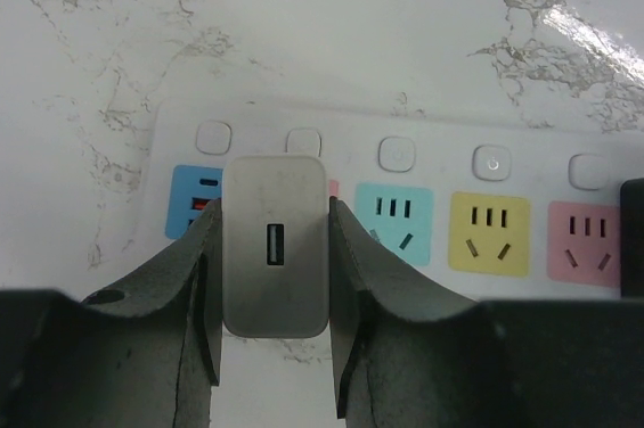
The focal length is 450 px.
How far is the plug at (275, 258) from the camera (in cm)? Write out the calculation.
Actual span ≈ 5.2 cm
Edges: (275, 156), (275, 337)
Apparent span = 337 - 156 = 181 px
Distance = focal length · actual span / apparent span = 450 · 5.2 / 181 = 12.9 cm
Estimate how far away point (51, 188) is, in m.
0.240
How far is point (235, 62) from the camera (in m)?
0.245
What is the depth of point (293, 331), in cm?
12.6
